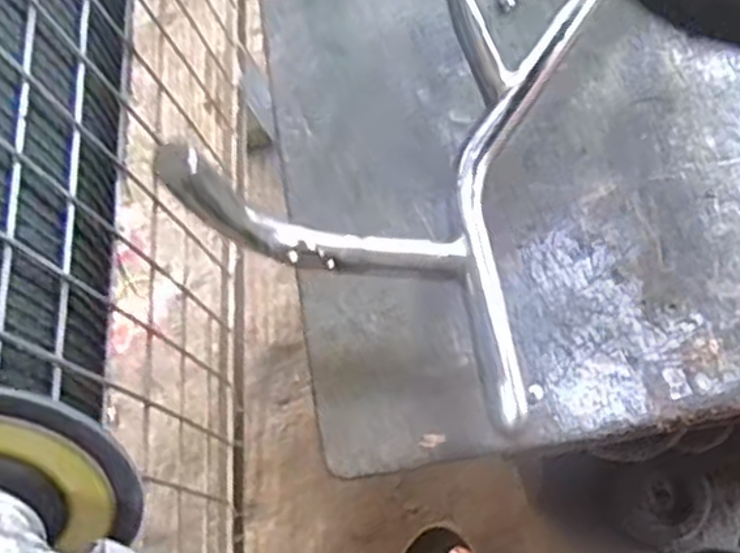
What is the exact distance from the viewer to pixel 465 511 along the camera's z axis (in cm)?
85.6

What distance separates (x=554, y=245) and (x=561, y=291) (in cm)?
2.9

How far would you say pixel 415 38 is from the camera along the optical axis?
54.7cm

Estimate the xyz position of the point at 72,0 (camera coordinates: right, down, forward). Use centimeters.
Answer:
(-20.5, -19.5, 63.5)

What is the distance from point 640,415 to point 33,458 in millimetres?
301

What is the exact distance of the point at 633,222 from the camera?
0.473 meters

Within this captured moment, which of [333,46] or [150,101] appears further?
[150,101]

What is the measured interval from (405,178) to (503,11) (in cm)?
13.4

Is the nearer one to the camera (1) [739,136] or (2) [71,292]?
(1) [739,136]

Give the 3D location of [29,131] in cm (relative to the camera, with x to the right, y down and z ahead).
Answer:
(-20.9, -9.1, 56.4)

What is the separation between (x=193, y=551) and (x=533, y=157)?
42.5 cm

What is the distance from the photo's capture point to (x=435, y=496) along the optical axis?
2.863 feet

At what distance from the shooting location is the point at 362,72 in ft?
1.793

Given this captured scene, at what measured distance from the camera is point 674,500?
31.26 inches

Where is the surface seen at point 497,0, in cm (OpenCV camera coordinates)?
(8.6, -18.4, 54.5)

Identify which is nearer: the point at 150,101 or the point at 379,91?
the point at 379,91

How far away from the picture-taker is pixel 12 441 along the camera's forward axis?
26.8 cm

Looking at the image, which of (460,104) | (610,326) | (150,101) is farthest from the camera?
(150,101)

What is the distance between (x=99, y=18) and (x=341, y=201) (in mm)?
280

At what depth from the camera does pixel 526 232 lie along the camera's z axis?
0.488 meters

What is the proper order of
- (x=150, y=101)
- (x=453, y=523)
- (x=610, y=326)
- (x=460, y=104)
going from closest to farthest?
(x=610, y=326)
(x=460, y=104)
(x=150, y=101)
(x=453, y=523)

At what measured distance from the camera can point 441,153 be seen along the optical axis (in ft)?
1.695

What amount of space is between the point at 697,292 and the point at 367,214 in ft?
0.672
